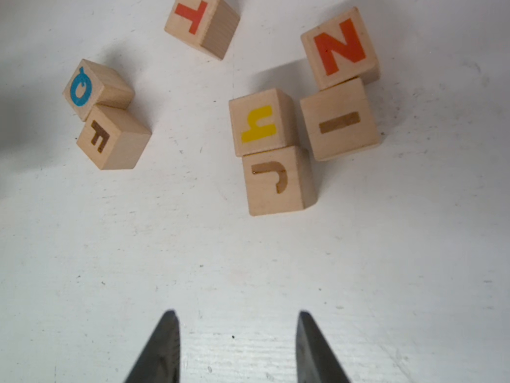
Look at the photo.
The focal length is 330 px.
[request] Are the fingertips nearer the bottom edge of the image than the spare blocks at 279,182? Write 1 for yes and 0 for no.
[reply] 1
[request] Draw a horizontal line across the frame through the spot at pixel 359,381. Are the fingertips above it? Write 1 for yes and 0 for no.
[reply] 1
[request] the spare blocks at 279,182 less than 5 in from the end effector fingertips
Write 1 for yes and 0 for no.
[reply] 1
